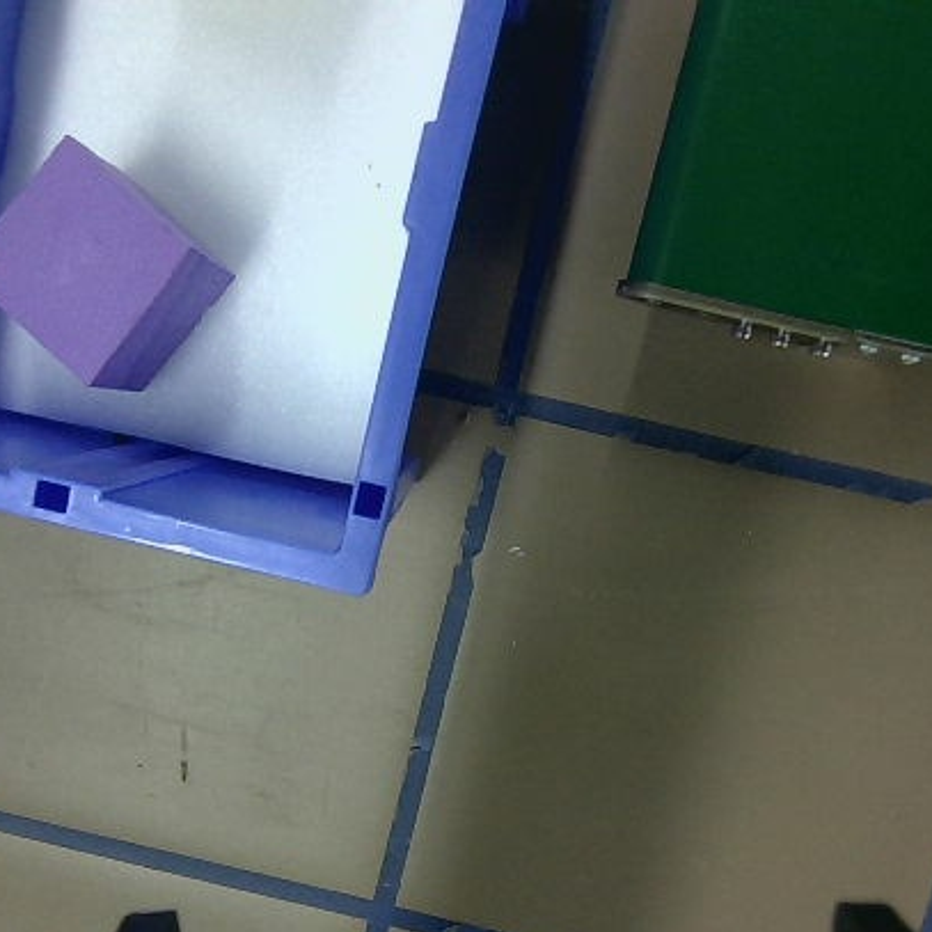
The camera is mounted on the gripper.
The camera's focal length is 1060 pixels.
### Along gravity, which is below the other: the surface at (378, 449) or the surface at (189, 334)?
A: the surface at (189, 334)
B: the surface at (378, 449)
A: the surface at (189, 334)

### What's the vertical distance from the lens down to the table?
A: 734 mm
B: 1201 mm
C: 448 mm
C: 448 mm

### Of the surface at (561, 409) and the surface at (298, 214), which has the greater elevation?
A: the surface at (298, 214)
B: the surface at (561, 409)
A: the surface at (298, 214)

